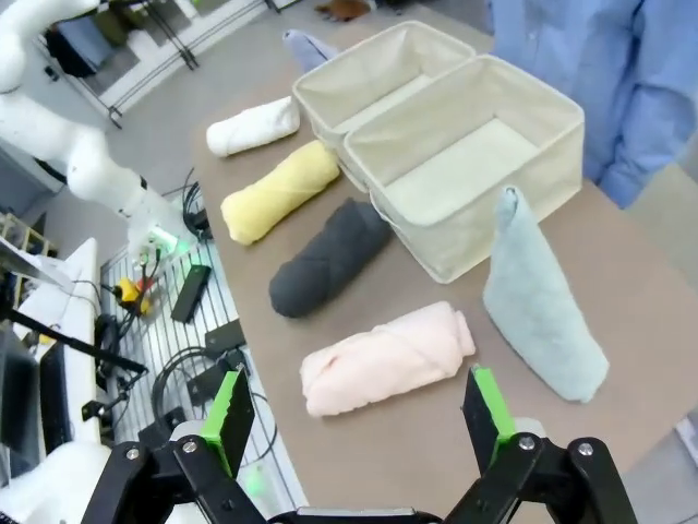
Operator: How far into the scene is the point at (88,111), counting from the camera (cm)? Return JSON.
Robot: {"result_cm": 341.2}
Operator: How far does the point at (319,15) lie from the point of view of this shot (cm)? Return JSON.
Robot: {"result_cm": 314.0}
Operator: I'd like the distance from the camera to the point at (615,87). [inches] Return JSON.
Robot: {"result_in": 19.4}
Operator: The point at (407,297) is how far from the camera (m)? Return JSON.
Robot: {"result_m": 0.555}
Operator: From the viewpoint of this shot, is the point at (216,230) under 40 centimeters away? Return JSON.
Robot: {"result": false}
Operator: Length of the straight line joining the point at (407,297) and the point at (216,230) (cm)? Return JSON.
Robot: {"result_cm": 42.9}
